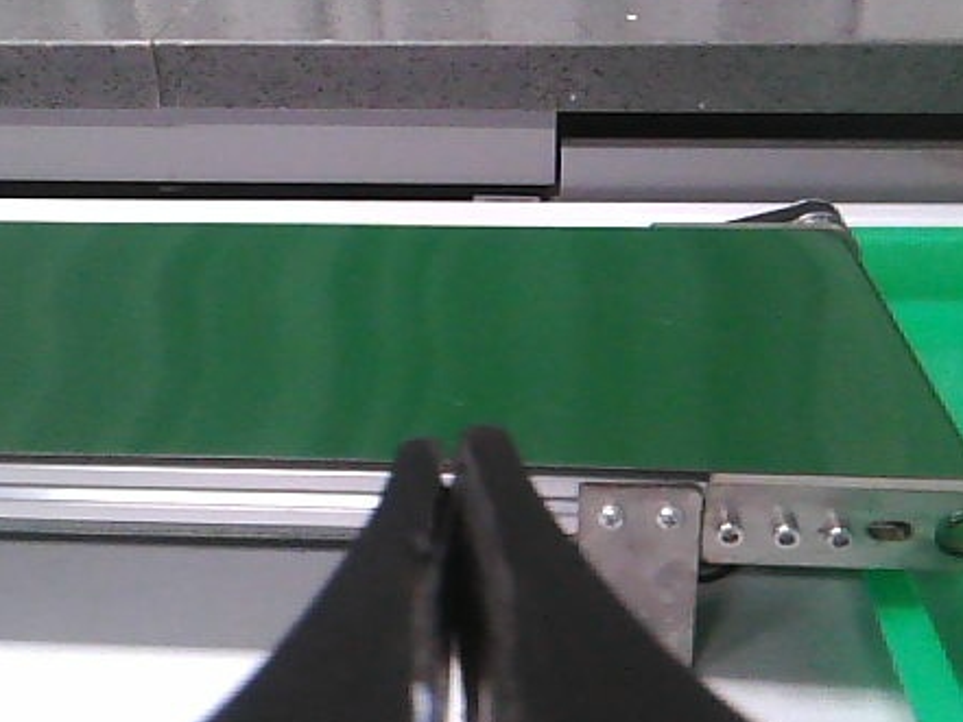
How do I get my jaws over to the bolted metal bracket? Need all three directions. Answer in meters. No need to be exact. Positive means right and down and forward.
+0.05, +0.11, +0.15
